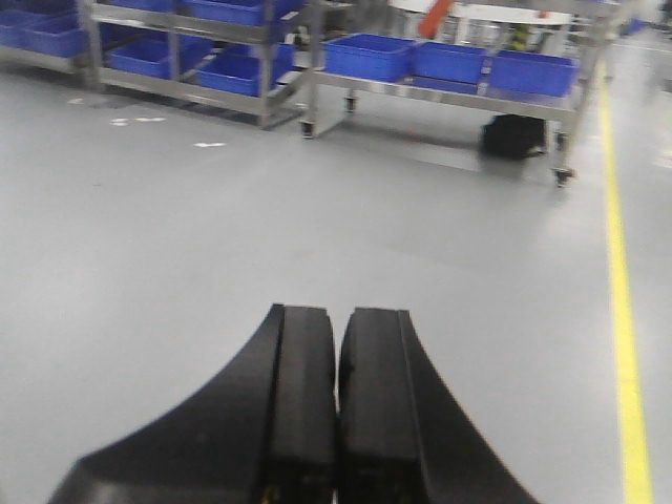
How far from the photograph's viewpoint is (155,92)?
3.30 metres

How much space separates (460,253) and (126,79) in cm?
251.9

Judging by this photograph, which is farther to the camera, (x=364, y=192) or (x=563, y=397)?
(x=364, y=192)

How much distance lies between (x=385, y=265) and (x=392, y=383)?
1.74 m

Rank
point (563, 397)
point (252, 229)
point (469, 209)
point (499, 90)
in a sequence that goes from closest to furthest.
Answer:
point (563, 397) → point (252, 229) → point (469, 209) → point (499, 90)

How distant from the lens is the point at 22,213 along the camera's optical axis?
6.630 feet

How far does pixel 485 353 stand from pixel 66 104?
297.2cm

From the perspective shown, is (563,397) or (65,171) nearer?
(563,397)

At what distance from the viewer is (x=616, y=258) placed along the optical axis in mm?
1965

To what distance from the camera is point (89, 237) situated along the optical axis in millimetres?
1889

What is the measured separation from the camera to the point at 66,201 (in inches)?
83.80

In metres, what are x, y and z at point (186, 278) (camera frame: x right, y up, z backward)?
(-0.447, -0.160, -1.691)

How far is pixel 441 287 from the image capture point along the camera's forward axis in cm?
172.2

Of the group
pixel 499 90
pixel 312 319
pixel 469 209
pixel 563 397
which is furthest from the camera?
pixel 499 90

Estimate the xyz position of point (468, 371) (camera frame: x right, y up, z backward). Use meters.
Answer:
(0.385, -0.377, -1.386)

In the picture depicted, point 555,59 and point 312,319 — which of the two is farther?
point 555,59

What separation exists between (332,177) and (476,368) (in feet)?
4.25

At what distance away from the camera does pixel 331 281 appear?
5.615 ft

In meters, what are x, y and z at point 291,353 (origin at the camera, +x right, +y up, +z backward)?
(-0.007, -0.025, -0.105)

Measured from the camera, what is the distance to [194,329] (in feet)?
4.84

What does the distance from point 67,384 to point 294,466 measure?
1395 mm

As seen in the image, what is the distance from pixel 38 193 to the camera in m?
2.17

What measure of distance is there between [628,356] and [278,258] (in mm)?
1105
